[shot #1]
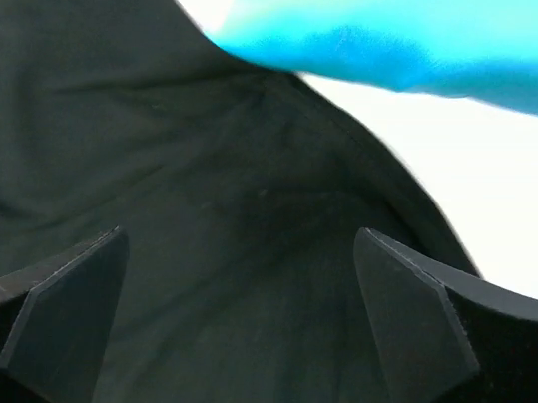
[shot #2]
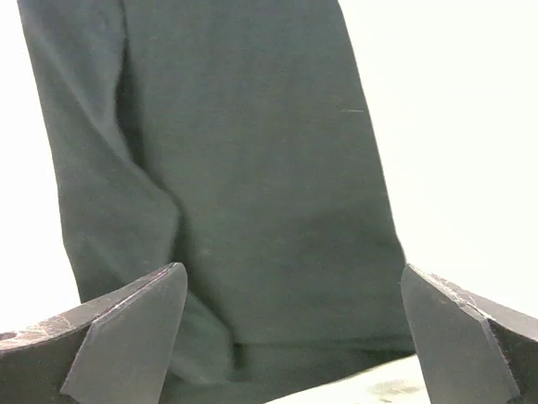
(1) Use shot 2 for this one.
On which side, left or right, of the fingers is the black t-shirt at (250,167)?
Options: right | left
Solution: left
